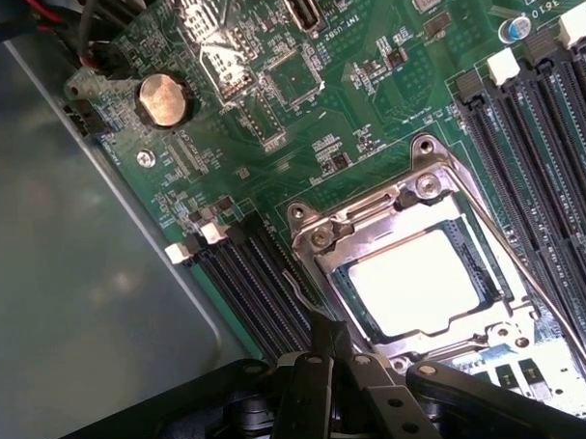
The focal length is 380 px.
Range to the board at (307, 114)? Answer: about 144 mm
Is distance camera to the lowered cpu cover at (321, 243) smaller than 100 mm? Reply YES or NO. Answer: NO
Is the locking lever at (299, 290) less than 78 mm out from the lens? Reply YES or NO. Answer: NO
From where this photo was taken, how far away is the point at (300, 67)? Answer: about 138 mm
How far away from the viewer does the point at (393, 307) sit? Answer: about 156 mm
